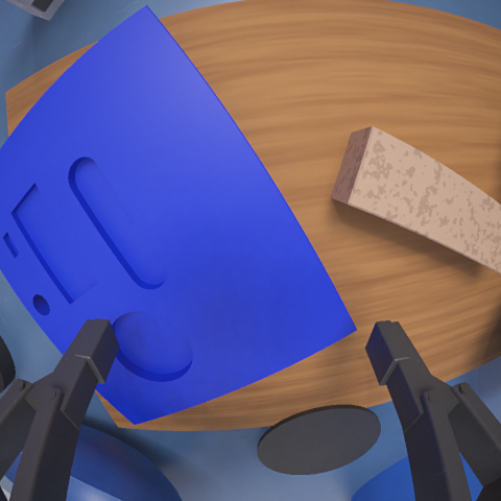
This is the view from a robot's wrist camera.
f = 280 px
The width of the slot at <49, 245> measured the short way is 2.7cm.
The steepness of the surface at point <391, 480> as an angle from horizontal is 79°.
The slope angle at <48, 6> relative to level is 90°.
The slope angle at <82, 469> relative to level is 78°.
